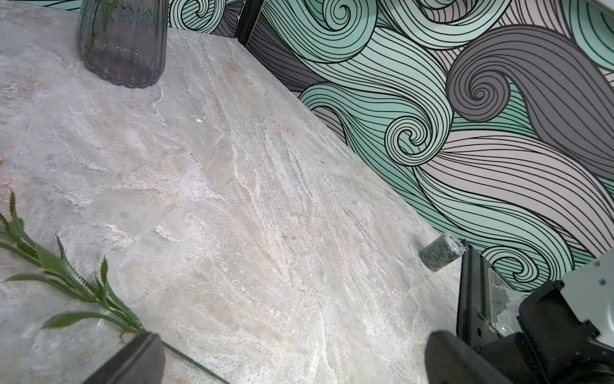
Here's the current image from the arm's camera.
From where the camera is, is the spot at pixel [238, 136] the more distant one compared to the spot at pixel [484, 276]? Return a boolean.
false

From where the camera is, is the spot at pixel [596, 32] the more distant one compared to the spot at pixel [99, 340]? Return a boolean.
true

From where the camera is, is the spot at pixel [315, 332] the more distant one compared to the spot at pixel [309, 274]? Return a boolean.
false

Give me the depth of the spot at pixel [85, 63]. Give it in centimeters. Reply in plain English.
It's roughly 35.8 centimeters from the lens.

